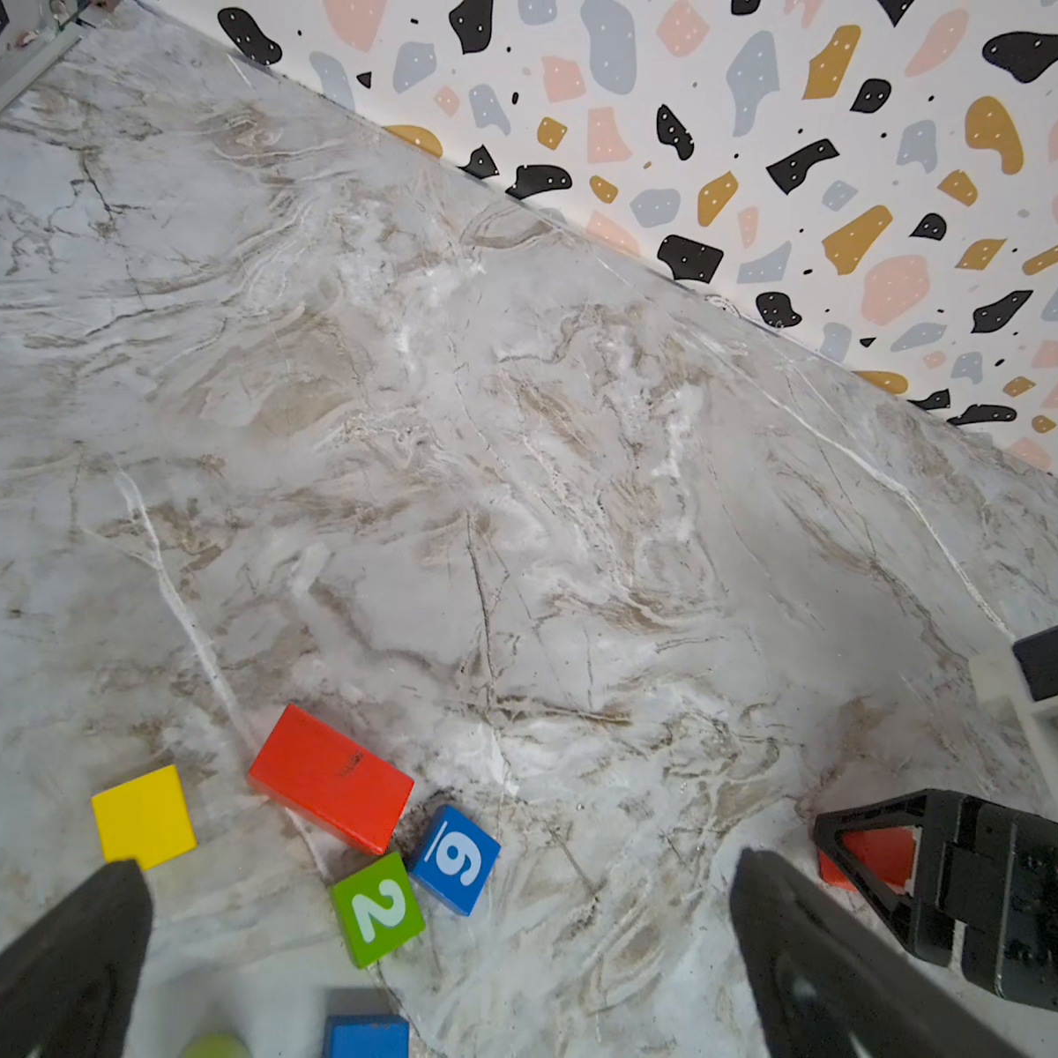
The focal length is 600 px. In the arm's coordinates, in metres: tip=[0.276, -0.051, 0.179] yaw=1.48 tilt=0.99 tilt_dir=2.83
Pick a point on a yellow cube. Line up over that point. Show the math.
Yellow cube: at (145, 828)
Where the gripper would land: (295, 899)
Error right in the image ≈ -0.059 m
Error up in the image ≈ 0.023 m
Image right, in the arm's axes = (cos(yaw), sin(yaw)) = (cos(1.48), sin(1.48)) = (0.091, 0.996)
Image up, in the arm's axes = (-sin(yaw), cos(yaw)) = (-0.996, 0.091)
Move = error right × image right + error up × image up = -0.059 × (0.091, 0.996) + 0.023 × (-0.996, 0.091) = (-0.028, -0.057) m
Target = tip + move = (0.276, -0.051) + (-0.028, -0.057) = (0.248, -0.108) m
Length of the move = √((-0.028)² + (-0.057)²) = 0.064 m
Lined up to begin with (within 0.02 m)? 0.064 ≥ 0.02, so no
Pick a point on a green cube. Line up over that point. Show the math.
Green cube: at (375, 901)
Where the gripper would land: (295, 899)
Error right in the image ≈ 0.029 m
Error up in the image ≈ 0.000 m
Image right, in the arm's axes = (cos(yaw), sin(yaw)) = (cos(1.48), sin(1.48)) = (0.091, 0.996)
Image up, in the arm's axes = (-sin(yaw), cos(yaw)) = (-0.996, 0.091)
Move = error right × image right + error up × image up = 0.029 × (0.091, 0.996) + 0.000 × (-0.996, 0.091) = (0.003, 0.029) m
Target = tip + move = (0.276, -0.051) + (0.003, 0.029) = (0.279, -0.022) m
Length of the move = √(0.003² + 0.029²) = 0.029 m
Lined up to begin with (within 0.02 m)? 0.029 ≥ 0.02, so no
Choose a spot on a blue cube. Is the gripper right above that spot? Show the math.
Blue cube: at (450, 868)
Where the gripper would land: (295, 899)
Error right in the image ≈ 0.061 m
Error up in the image ≈ 0.011 m
Image right, in the arm's axes = (cos(yaw), sin(yaw)) = (cos(1.48), sin(1.48)) = (0.091, 0.996)
Image up, in the arm's axes = (-sin(yaw), cos(yaw)) = (-0.996, 0.091)
Move = error right × image right + error up × image up = 0.061 × (0.091, 0.996) + 0.011 × (-0.996, 0.091) = (-0.005, 0.062) m
Target = tip + move = (0.276, -0.051) + (-0.005, 0.062) = (0.271, 0.011) m
Length of the move = √((-0.005)² + 0.062²) = 0.062 m
Lined up (within 0.02 m)? 0.062 ≥ 0.02, so no
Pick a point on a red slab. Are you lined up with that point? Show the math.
Red slab: at (316, 769)
Where the gripper would land: (295, 899)
Error right in the image ≈ -0.001 m
Error up in the image ≈ 0.042 m
Image right, in the arm's axes = (cos(yaw), sin(yaw)) = (cos(1.48), sin(1.48)) = (0.091, 0.996)
Image up, in the arm's axes = (-sin(yaw), cos(yaw)) = (-0.996, 0.091)
Move = error right × image right + error up × image up = -0.001 × (0.091, 0.996) + 0.042 × (-0.996, 0.091) = (-0.042, 0.003) m
Target = tip + move = (0.276, -0.051) + (-0.042, 0.003) = (0.234, -0.048) m
Length of the move = √((-0.042)² + 0.003²) = 0.042 m
Lined up (within 0.02 m)? 0.042 ≥ 0.02, so no
